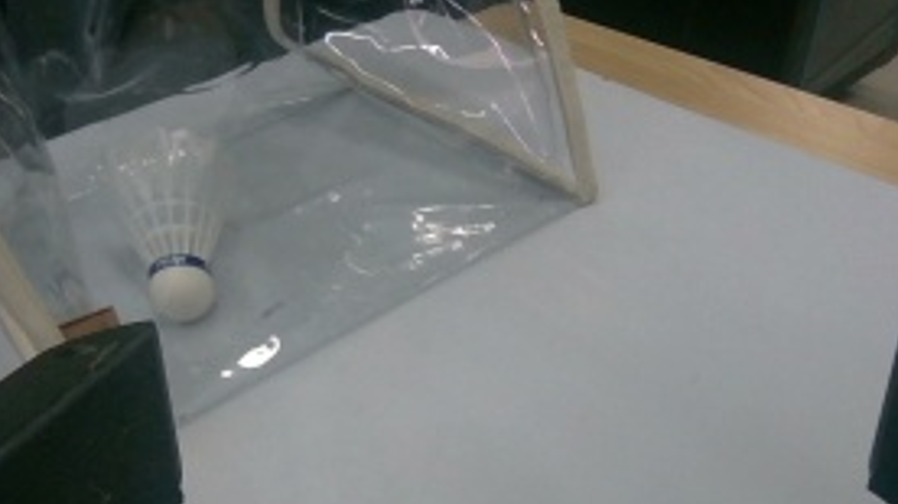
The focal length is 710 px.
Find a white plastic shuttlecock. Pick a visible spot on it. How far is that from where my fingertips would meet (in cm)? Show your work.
Where the fingertips would meet: pixel (529, 398), depth ≈ 11.2 cm
White plastic shuttlecock: pixel (167, 180), depth ≈ 33.5 cm
Forward = object depth - fingertip depth = 33.5 - 11.2 = 22.3 cm
Right of the fingertips ≈ -15.4 cm
Down from the fingertips ≈ -9.1 cm
Straight-line distance = √(forward² + right² + down²) = √(22.3² + (-15.4)² + (-9.1)²) = 28.6 cm
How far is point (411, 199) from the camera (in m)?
0.358
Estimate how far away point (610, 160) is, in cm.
37.1
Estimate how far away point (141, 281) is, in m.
0.332
